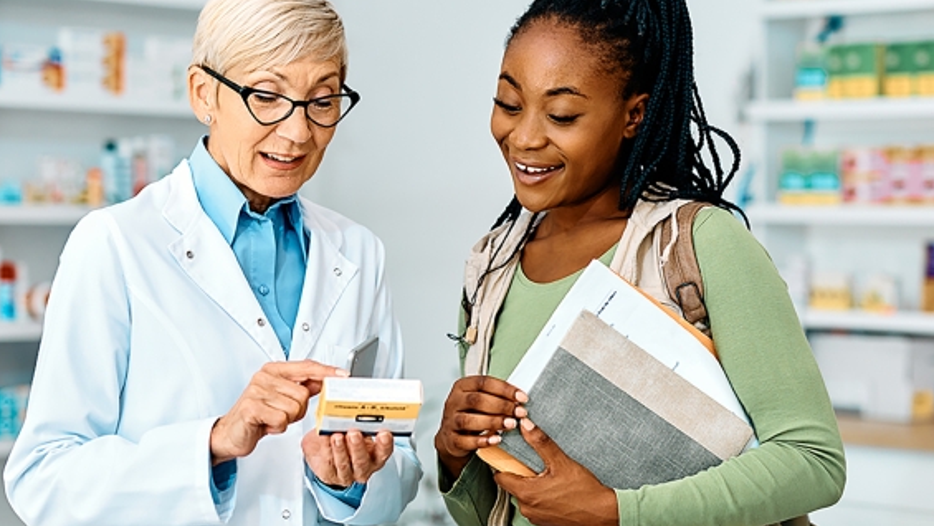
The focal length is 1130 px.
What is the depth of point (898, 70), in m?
3.889
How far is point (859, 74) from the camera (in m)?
3.916
